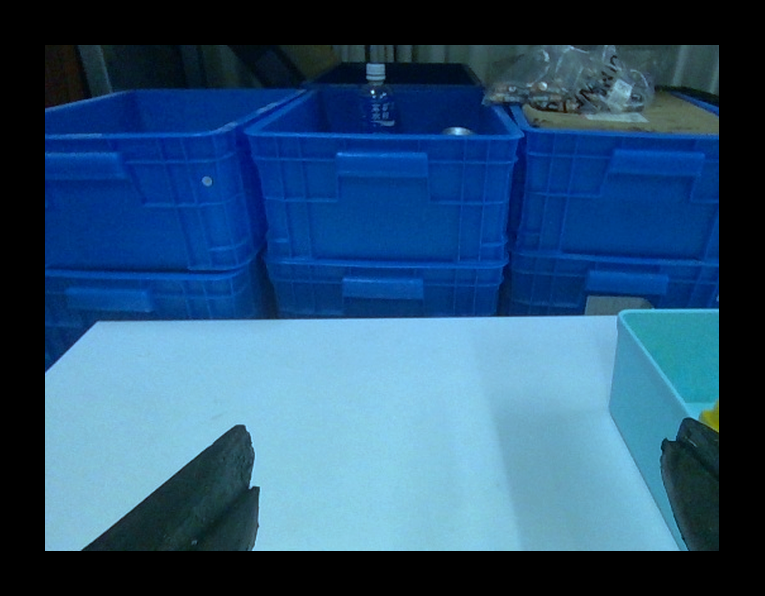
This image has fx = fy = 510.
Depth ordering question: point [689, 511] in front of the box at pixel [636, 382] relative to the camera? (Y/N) Y
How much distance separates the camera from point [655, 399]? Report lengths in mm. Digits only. 360
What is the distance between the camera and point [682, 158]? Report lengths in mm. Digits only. 572
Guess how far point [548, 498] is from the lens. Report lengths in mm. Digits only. 381
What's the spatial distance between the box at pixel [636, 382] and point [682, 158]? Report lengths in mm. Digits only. 326
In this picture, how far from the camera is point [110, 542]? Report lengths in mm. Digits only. 75
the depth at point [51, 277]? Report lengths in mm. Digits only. 647
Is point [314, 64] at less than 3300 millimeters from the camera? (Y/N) Y
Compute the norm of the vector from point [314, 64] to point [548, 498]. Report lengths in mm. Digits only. 1391
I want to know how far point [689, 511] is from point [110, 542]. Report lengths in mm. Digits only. 97
